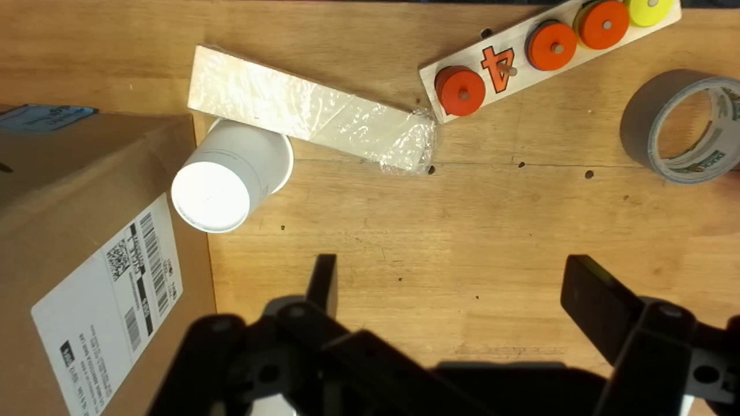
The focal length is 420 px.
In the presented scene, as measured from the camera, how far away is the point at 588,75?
1.266 ft

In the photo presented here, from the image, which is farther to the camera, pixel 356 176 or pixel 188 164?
pixel 356 176

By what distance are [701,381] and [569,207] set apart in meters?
0.35

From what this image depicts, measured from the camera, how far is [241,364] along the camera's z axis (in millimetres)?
102

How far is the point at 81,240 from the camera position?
24.9 centimetres

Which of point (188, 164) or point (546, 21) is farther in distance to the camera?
point (546, 21)

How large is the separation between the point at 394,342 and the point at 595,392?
0.45 m

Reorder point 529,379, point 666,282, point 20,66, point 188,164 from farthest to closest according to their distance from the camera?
point 666,282
point 20,66
point 188,164
point 529,379

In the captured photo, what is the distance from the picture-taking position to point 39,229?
21.6cm

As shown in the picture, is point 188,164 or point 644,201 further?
point 644,201

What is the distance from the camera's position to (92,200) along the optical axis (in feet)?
0.85

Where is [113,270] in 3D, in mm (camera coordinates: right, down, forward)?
(-172, 40, 283)

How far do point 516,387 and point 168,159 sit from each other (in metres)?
0.35

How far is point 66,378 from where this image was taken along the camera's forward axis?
23.9 centimetres

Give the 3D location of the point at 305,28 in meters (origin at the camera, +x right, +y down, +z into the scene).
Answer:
(-0.059, -0.161, 0.375)

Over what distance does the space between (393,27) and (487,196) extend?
0.19 meters

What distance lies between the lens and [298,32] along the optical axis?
376mm

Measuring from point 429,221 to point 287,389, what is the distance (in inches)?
13.82

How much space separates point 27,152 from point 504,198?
1.307 feet

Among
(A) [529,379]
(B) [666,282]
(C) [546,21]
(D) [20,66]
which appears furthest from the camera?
(B) [666,282]

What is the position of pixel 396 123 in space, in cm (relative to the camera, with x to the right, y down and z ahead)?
(2.3, -7.8, 38.2)

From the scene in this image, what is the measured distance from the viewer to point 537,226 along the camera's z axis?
0.45 meters

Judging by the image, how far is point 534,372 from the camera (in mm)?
95
